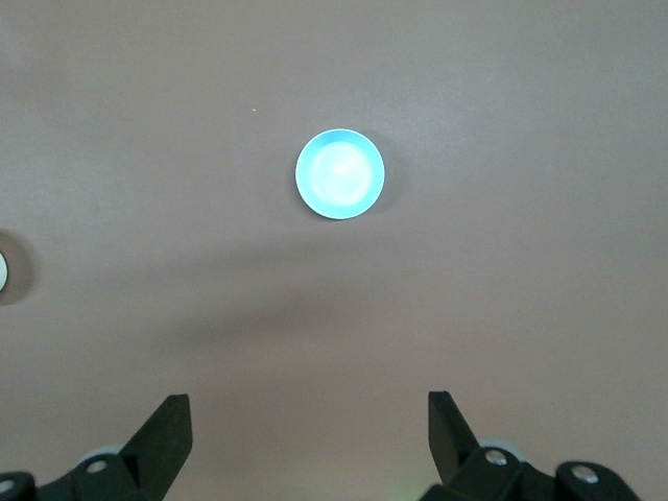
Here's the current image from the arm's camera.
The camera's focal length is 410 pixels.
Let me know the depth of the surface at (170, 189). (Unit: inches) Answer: 23.7 in
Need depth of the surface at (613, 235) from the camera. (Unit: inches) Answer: 23.4 in
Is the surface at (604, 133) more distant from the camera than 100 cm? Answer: Nope
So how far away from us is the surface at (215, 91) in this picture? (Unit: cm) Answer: 57.5 cm
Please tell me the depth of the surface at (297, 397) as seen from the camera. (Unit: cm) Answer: 65.2 cm
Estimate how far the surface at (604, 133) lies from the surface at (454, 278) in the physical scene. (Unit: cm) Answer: 29.5 cm
